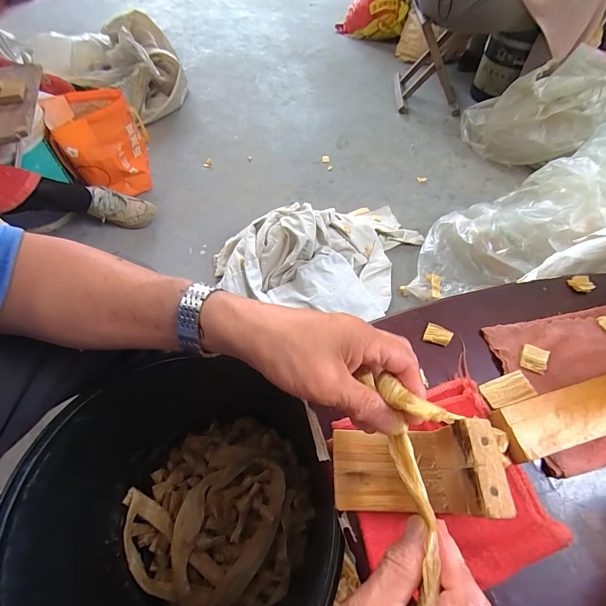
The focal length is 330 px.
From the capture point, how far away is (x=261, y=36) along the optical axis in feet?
5.122

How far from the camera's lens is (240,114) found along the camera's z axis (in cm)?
127.3

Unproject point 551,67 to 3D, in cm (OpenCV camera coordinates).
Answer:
(87.7, -83.2, 115.0)

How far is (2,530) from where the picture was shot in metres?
0.311

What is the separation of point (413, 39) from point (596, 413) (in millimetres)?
2186

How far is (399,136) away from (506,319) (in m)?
1.197

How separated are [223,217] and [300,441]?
2.426 ft

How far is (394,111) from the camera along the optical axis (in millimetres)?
1425

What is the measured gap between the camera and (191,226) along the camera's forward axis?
1024 mm

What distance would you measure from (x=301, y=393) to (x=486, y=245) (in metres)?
0.779

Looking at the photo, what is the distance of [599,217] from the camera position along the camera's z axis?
743mm

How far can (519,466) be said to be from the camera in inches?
11.34

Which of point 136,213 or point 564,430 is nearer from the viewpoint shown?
point 564,430

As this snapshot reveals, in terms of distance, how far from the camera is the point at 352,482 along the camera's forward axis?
270 millimetres

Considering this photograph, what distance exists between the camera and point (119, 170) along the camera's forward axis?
3.261 feet

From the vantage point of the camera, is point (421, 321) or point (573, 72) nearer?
point (421, 321)

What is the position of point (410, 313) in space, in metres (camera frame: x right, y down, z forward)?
(0.122, 0.012, 0.373)

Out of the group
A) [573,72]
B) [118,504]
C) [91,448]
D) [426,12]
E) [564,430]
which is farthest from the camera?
[426,12]

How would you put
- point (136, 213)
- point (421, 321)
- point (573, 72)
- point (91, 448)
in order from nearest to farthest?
1. point (421, 321)
2. point (91, 448)
3. point (136, 213)
4. point (573, 72)

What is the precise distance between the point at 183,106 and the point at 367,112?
76.6 centimetres

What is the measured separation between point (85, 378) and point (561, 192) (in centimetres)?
107.5

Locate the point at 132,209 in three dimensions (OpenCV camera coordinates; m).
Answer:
(-0.501, -0.276, 0.964)

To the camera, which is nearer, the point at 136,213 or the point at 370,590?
the point at 370,590
